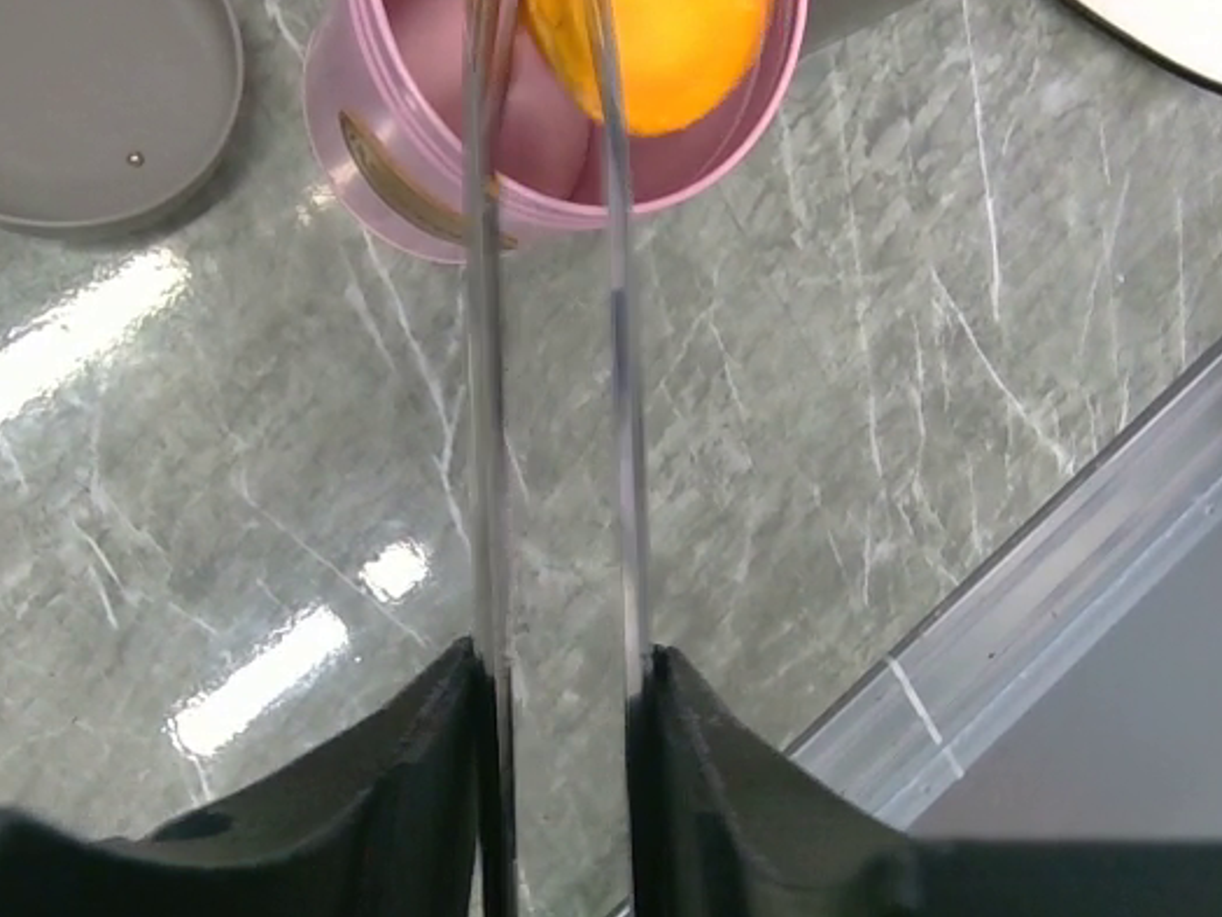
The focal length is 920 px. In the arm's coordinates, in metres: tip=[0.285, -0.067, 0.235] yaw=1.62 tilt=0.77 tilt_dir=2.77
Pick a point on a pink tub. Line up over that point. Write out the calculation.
Pink tub: pixel (385, 45)
Going straight down, the gripper lands at: (385, 495)
Error right in the image ~ -0.017 m
Error up in the image ~ 0.112 m
Image right, in the arm's axes = (cos(yaw), sin(yaw)) = (cos(1.62), sin(1.62)) = (-0.049, 0.999)
Image up, in the arm's axes = (-sin(yaw), cos(yaw)) = (-0.999, -0.049)
Move = error right * image right + error up * image up = -0.017 * (-0.049, 0.999) + 0.112 * (-0.999, -0.049) = (-0.111, -0.022) m
Goal = tip + move = (0.285, -0.067) + (-0.111, -0.022) = (0.174, -0.089) m
Length of the move = sqrt((-0.111)**2 + (-0.022)**2) = 0.113 m
Already lined up (within 0.02 m)? 0.113 >= 0.02, so no
